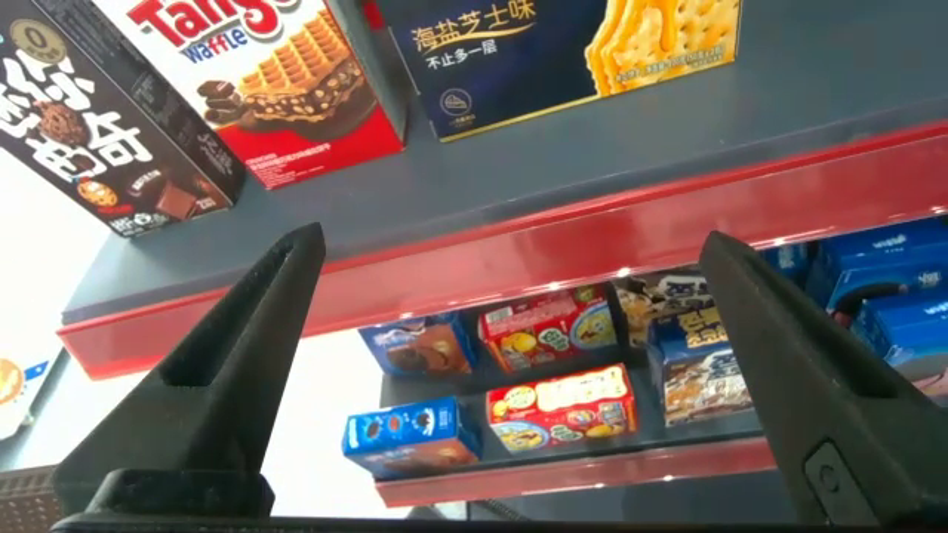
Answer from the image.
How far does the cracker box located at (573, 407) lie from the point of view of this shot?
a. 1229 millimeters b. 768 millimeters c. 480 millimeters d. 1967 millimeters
c. 480 millimeters
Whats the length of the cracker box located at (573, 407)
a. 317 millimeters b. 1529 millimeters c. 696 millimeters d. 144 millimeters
d. 144 millimeters
